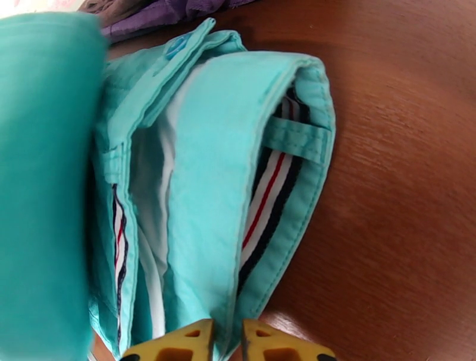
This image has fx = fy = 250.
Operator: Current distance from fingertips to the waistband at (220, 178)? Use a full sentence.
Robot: Distance from the claw tips to the waistband at (220, 178) is estimated at 57 mm.
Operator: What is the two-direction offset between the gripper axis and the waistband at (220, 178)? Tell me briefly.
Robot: Shift 6 mm to the left and 55 mm up.
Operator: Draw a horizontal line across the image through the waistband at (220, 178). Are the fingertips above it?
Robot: No.
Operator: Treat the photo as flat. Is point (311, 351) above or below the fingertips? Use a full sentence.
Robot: In the photo, point (311, 351) is below the fingertips.
